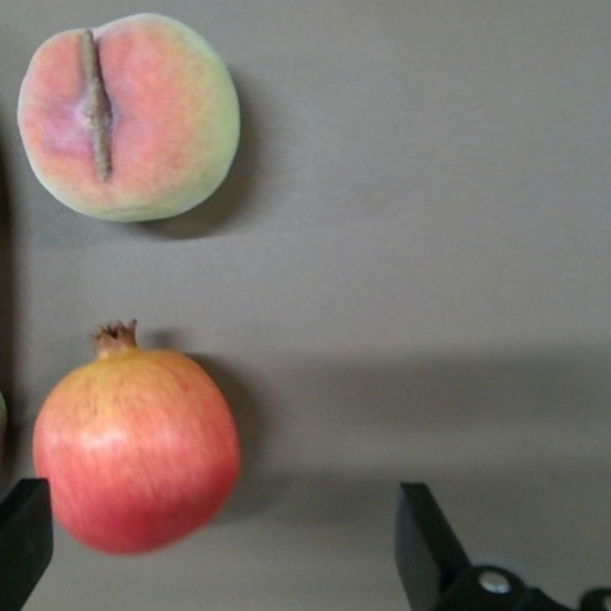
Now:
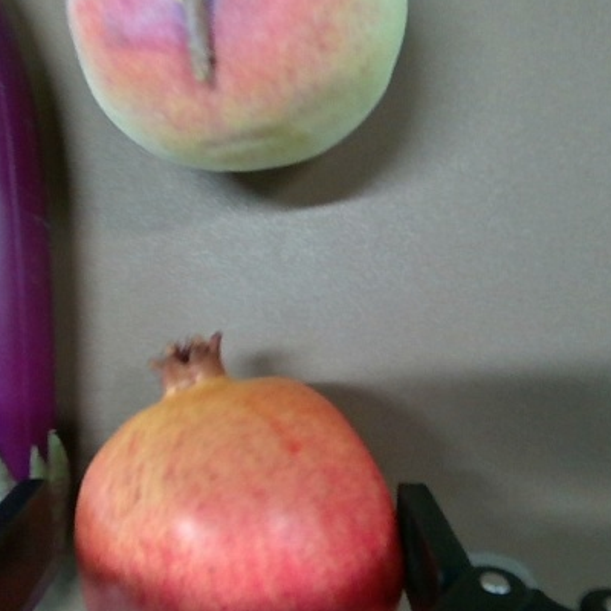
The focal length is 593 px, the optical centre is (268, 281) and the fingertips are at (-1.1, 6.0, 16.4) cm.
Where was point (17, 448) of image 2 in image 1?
out of view
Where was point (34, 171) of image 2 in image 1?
out of view
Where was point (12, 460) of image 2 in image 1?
out of view
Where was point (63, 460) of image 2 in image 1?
[2, 407]
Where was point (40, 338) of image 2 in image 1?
out of view
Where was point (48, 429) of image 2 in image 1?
out of view
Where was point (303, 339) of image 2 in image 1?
[177, 326]
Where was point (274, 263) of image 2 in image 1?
[155, 275]
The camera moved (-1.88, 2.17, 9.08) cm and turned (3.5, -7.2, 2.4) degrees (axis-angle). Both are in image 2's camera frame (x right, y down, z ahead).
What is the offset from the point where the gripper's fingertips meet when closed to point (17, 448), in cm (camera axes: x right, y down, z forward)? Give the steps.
Match in image 1: out of view, so can't triangulate
Estimated depth: about 17.7 cm
Right of the camera = (x - centre x) * depth / focal length = (17 - 268) * 17.7 / 593 = -7.5 cm
Down from the camera = (y - centre y) * depth / focal length = (448 - 281) * 17.7 / 593 = 5.0 cm
From the fingertips = (right, down, depth) - fingertips = (-7.5, 5.0, 17.7) - (-1.1, 6.0, 16.4) = (-6.4, -1.0, 1.3) cm
Would the fingertips close on that exact spot? no
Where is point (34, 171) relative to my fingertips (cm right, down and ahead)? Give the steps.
Match in image 1: out of view, so can't triangulate
Estimated depth: about 18.7 cm
Right of the camera = (x - centre x) * depth / focal length = (34 - 268) * 18.7 / 593 = -7.4 cm
Down from the camera = (y - centre y) * depth / focal length = (171 - 281) * 18.7 / 593 = -3.5 cm
From the fingertips = (right, down, depth) - fingertips = (-7.4, -3.5, 18.7) - (-1.1, 6.0, 16.4) = (-6.3, -9.5, 2.3) cm
Would the fingertips close on that exact spot? no
